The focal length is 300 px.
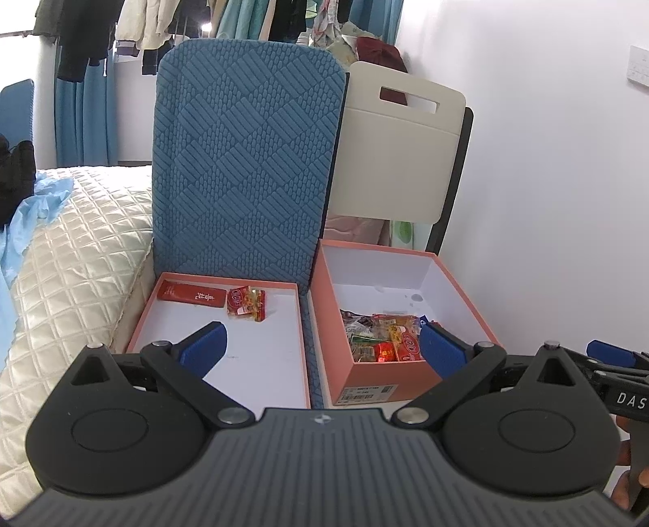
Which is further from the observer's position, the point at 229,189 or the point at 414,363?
the point at 229,189

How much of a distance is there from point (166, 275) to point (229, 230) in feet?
0.620

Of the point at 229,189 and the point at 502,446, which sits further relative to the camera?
the point at 229,189

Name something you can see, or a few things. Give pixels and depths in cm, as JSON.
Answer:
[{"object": "tray", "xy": [284, 365], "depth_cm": 53.4}]

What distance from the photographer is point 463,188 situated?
90.2 cm

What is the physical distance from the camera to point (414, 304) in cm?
73.1

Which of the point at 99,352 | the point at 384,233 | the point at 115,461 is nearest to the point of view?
the point at 115,461

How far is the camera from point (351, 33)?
1218 millimetres

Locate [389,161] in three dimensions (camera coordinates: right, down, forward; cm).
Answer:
(13.8, -22.3, 62.3)

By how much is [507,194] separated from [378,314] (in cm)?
49.5

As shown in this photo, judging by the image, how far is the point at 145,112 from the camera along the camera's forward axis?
2072 mm

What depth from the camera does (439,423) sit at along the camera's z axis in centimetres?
6.1

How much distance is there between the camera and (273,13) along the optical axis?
36.79 inches

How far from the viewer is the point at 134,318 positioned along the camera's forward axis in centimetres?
51.0

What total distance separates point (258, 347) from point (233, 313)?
0.102m

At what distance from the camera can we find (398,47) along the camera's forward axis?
4.516 ft

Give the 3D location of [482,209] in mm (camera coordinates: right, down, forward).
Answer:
(469, -167, 816)

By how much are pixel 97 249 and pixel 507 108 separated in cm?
106.6
